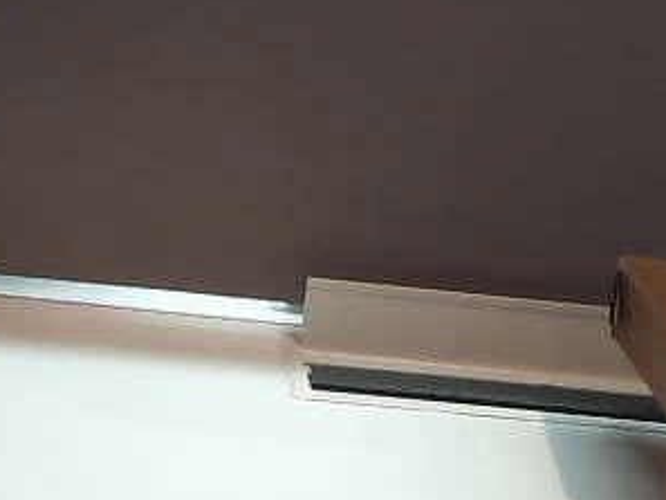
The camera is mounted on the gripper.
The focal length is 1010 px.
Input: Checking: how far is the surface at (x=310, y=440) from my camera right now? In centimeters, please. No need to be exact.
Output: 62 centimeters.
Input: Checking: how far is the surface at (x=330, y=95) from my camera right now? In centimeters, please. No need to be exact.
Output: 77 centimeters.
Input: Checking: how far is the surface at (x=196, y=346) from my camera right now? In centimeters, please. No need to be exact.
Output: 75 centimeters.
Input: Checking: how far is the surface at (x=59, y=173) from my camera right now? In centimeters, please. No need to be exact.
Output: 76 centimeters.
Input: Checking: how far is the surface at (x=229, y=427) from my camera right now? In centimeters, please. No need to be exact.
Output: 62 centimeters.
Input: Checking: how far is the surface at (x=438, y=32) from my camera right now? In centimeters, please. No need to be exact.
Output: 76 centimeters.
